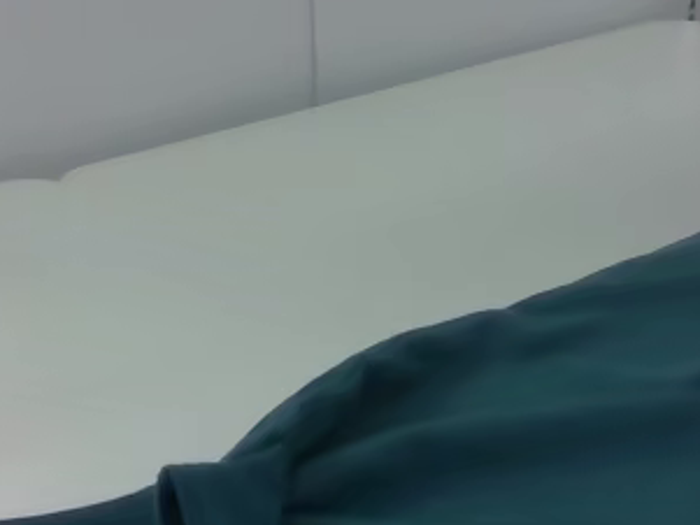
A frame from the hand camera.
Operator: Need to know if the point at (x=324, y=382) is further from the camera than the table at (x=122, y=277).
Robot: Nope
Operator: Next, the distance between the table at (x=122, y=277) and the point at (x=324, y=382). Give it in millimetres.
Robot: 219 millimeters
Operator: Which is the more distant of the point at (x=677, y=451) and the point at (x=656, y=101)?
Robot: The point at (x=656, y=101)
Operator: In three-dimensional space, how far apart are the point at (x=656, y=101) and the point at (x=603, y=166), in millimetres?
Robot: 155 millimeters
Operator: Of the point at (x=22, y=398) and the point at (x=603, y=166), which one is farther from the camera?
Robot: The point at (x=603, y=166)
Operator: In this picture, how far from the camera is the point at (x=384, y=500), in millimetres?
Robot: 474 millimeters
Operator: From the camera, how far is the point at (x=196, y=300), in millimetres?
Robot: 672 millimeters
